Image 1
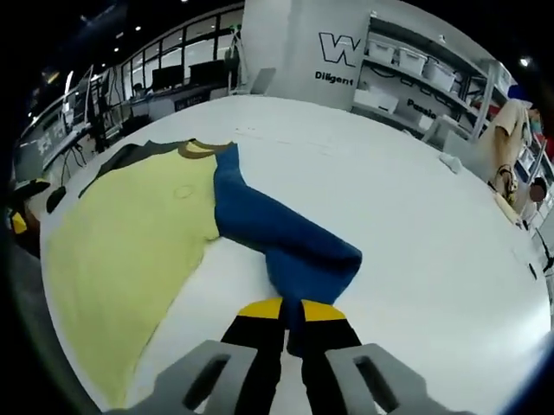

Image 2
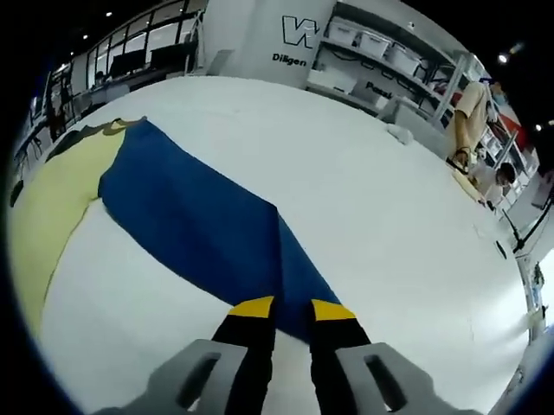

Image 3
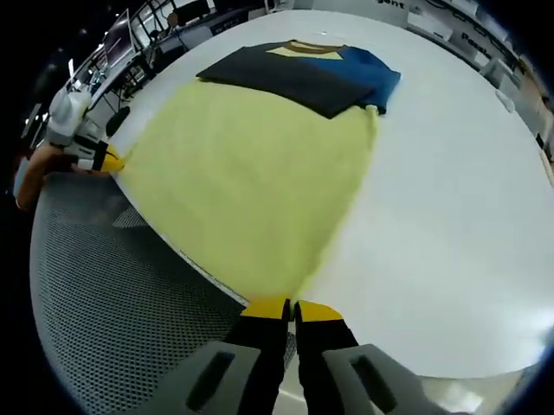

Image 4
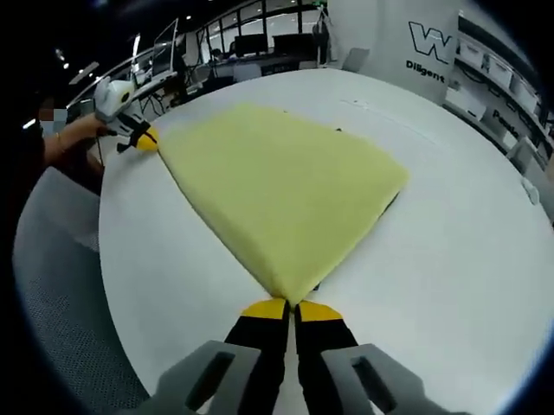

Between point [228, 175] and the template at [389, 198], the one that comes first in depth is the template at [389, 198].
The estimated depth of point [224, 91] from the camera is 499 millimetres.
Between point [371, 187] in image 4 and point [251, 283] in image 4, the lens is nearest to point [251, 283] in image 4.
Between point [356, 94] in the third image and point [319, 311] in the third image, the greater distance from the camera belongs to point [356, 94] in the third image.
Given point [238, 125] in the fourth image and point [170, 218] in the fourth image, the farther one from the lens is point [238, 125] in the fourth image.
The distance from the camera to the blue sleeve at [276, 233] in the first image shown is 155 millimetres.
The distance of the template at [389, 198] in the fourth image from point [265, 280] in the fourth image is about 140 millimetres.
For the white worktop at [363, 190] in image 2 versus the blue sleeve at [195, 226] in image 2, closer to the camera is the blue sleeve.
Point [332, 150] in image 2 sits 313 millimetres from the camera.
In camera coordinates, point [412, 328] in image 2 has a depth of 123 millimetres.
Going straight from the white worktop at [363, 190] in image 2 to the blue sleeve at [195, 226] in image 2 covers 224 millimetres.
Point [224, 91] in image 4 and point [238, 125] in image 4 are 377 millimetres apart.
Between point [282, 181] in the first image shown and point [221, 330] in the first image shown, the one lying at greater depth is point [282, 181] in the first image shown.
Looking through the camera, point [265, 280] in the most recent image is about 129 millimetres away.
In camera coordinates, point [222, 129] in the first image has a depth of 378 millimetres.
